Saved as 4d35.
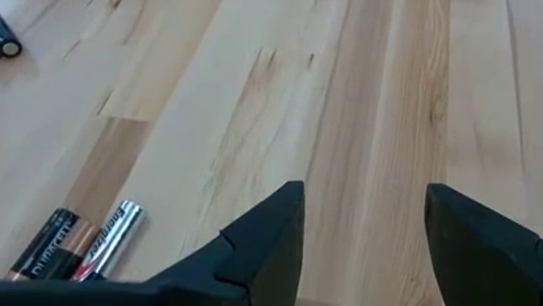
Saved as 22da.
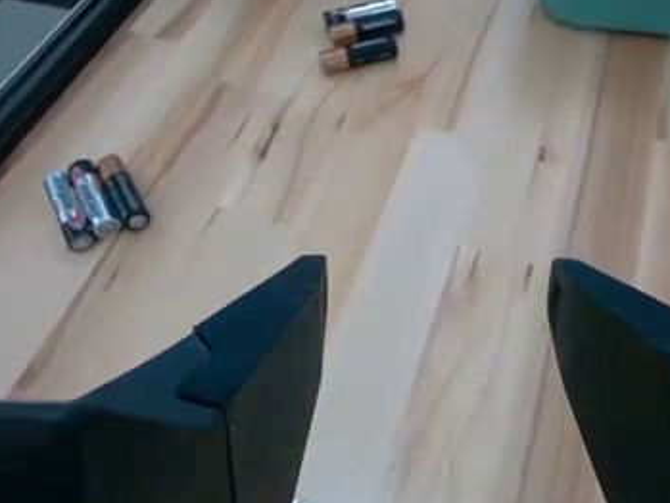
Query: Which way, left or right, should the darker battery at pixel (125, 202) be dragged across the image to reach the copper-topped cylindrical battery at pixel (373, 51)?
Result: Right.
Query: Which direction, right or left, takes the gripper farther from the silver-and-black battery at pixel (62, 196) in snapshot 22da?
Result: Right.
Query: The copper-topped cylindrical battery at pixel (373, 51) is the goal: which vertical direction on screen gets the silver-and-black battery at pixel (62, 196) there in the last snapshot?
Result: Up.
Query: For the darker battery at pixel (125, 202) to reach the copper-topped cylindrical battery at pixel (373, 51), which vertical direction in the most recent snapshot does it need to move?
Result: Up.
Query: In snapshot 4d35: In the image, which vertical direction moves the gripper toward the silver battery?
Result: Down.
